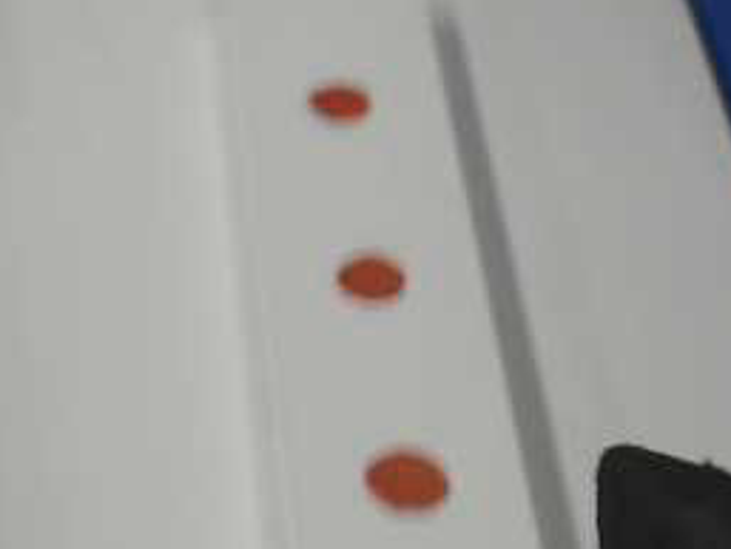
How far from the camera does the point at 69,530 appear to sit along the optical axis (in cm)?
43.0

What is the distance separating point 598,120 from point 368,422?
13.7 cm

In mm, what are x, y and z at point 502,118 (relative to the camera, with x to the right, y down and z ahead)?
(38, -43, 517)

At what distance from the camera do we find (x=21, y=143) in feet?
1.67

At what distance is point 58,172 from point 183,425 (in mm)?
92

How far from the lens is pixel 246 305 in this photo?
0.46 meters

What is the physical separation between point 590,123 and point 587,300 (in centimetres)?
6.3

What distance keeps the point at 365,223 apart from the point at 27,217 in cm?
9.6

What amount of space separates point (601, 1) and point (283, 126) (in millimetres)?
116

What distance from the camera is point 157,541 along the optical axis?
429 millimetres

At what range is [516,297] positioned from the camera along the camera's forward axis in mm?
474

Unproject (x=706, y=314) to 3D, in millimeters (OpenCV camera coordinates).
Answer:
(87, 10, 477)

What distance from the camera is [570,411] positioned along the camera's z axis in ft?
1.48

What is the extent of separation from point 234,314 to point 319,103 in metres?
0.06

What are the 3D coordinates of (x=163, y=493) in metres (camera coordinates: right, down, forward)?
(-0.048, 0.052, 0.437)

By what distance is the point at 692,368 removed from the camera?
18.29 inches

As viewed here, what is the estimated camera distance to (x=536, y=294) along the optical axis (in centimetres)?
47.7

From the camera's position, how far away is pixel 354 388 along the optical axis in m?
0.43
